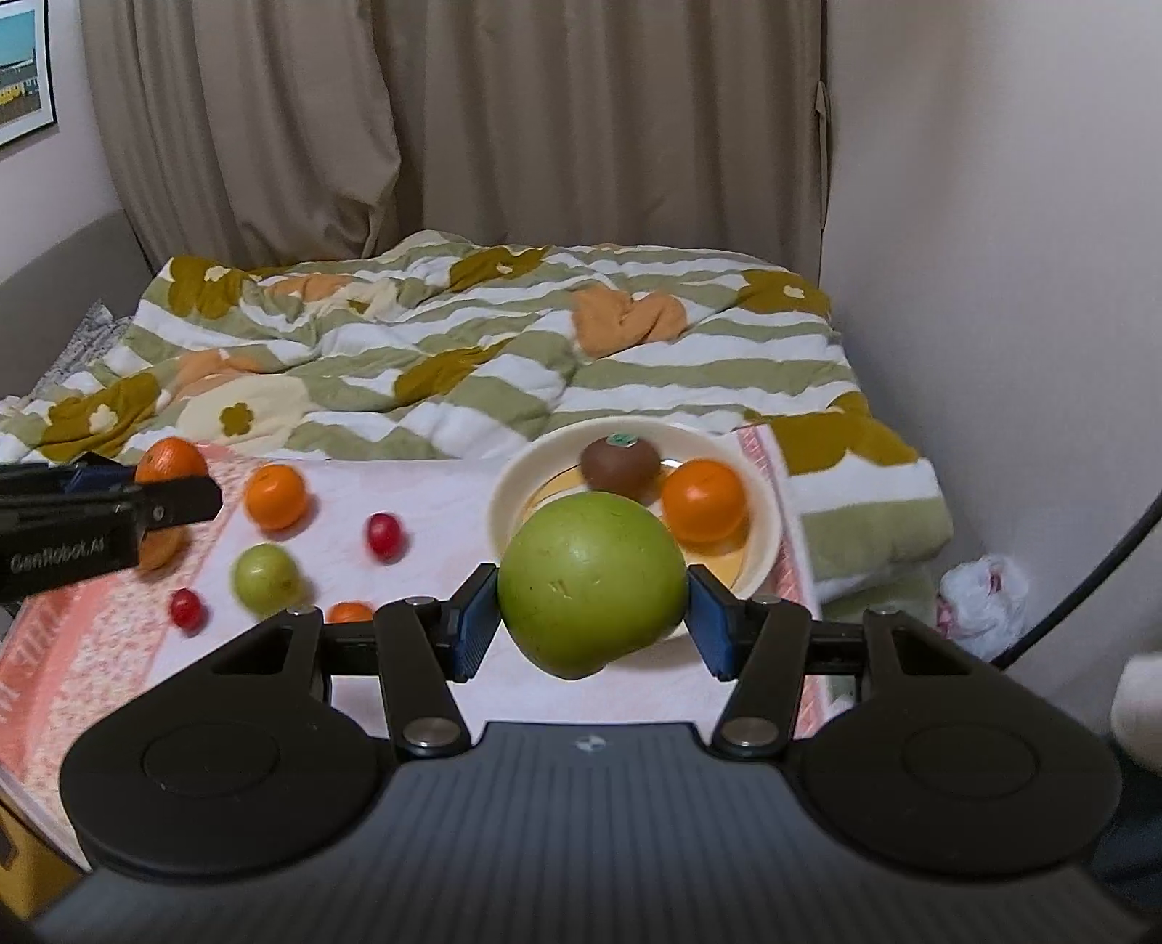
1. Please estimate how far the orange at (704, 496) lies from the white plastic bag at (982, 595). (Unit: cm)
Around 55.2 centimeters.
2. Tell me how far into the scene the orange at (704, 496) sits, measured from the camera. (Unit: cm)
Around 34.4 centimeters.
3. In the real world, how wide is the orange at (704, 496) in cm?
Around 5.5 centimeters.
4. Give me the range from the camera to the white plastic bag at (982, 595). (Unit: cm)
Around 58.4 centimeters.
